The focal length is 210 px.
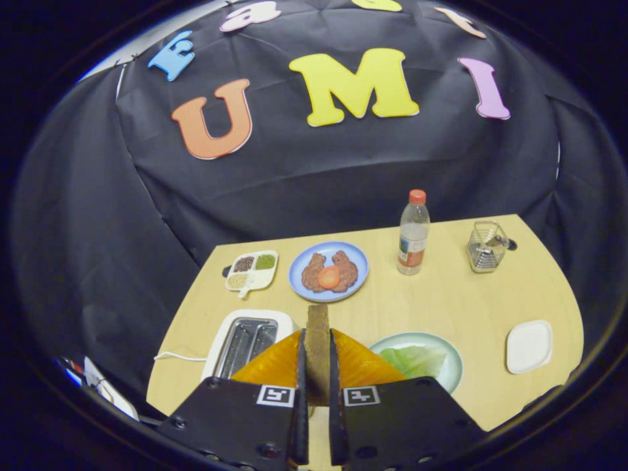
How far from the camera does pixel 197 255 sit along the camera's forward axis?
0.954 m

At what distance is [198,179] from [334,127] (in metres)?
0.548

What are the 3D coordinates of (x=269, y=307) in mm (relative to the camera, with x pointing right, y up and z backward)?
(-111, -202, -487)

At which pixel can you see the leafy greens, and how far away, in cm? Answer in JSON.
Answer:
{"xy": [417, 359], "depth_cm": 26.7}

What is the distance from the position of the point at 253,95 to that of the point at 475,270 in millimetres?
870

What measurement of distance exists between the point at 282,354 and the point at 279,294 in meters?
0.429

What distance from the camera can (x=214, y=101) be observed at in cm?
51.9

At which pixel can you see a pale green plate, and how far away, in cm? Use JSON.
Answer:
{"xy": [449, 366], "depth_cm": 23.5}

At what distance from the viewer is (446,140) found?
0.530 meters

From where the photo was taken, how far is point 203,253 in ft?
3.074

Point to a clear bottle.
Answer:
(413, 232)

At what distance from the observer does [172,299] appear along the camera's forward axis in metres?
0.836

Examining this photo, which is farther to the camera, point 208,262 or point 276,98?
point 208,262

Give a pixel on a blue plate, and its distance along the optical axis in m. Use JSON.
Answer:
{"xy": [297, 268], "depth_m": 0.557}

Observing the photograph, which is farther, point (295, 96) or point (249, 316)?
point (295, 96)

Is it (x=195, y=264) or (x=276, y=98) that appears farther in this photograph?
(x=195, y=264)

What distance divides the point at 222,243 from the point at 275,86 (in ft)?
2.488

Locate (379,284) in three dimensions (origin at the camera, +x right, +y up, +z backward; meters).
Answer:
(0.156, -0.133, -0.474)

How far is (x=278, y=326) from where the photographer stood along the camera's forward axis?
26.4 cm

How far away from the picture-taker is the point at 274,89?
1.649ft

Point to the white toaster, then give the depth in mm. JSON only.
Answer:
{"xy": [250, 337], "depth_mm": 258}

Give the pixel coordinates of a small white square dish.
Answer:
[528, 345]

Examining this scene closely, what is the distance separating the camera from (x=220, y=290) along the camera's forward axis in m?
0.574
